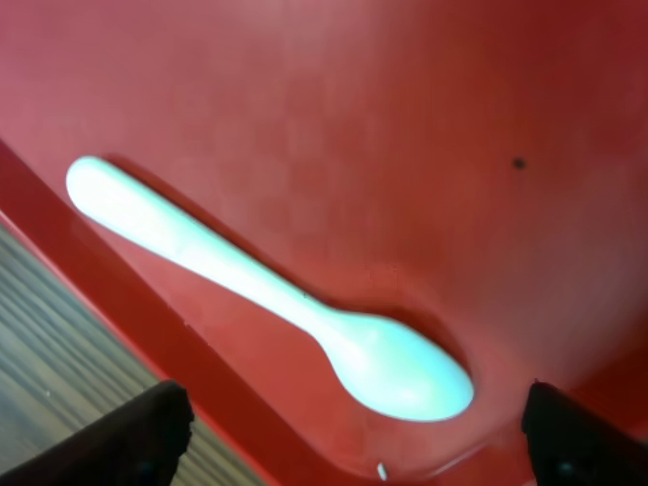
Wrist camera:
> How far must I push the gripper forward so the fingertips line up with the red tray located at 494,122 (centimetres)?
5.7 centimetres
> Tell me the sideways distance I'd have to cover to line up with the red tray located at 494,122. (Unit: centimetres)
4.0 centimetres right
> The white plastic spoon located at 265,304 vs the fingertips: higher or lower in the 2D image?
higher
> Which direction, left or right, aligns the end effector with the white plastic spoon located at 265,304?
left
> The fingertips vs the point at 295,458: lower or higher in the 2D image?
higher
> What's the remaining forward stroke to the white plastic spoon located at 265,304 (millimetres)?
61 millimetres
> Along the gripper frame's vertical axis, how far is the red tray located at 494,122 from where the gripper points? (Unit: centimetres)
5.0 centimetres up
